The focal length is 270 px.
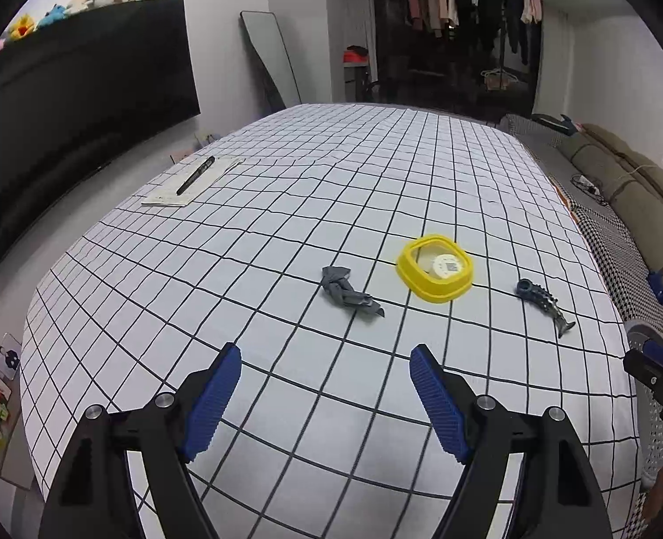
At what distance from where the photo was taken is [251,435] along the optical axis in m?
0.15

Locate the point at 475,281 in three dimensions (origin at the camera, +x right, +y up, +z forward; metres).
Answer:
(0.140, -0.011, 0.238)

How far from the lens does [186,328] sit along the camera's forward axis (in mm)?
210

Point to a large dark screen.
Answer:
(75,127)

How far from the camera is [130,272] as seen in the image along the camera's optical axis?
266 millimetres

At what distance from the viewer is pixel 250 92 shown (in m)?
1.72

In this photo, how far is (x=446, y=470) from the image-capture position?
0.406 ft

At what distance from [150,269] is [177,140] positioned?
4.630 feet

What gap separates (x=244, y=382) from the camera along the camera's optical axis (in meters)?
0.18

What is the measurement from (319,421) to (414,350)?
0.09m

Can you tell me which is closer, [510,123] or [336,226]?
[336,226]

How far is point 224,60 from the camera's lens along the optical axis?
1339 millimetres

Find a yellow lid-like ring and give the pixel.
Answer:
(436, 268)

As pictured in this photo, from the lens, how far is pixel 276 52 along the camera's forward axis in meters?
1.69

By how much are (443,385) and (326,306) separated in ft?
0.49

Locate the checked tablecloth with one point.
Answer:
(282,202)

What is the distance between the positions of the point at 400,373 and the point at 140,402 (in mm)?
205

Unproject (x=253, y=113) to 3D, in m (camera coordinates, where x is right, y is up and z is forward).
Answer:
(-0.607, 1.242, 1.825)

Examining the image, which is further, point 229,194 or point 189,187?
point 189,187

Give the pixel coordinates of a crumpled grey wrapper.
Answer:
(350, 293)

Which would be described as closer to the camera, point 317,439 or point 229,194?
point 317,439

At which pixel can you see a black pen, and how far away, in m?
(196, 175), 0.435 m
